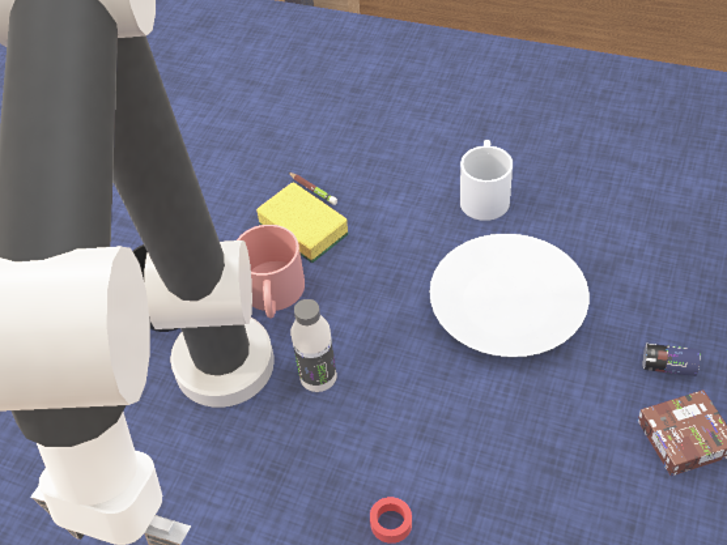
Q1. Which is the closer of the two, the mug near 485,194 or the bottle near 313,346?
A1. the bottle

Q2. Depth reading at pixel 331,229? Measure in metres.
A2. 1.37 metres

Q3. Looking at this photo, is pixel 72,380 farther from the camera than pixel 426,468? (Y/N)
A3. N

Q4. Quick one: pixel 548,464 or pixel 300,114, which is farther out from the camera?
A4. pixel 300,114

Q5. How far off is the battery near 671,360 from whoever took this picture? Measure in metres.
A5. 1.21 metres

